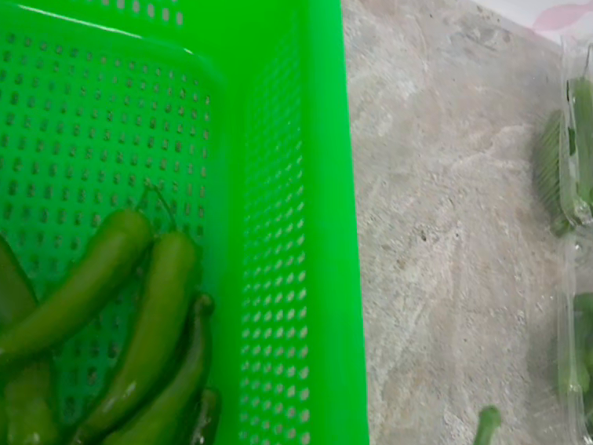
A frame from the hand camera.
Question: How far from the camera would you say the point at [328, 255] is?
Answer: 200 mm.

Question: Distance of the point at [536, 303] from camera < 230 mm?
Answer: No.

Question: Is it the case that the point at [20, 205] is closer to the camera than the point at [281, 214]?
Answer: No.

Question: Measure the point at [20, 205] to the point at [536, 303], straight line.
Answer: 293 mm.

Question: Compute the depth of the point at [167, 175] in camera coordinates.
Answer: 304 mm.

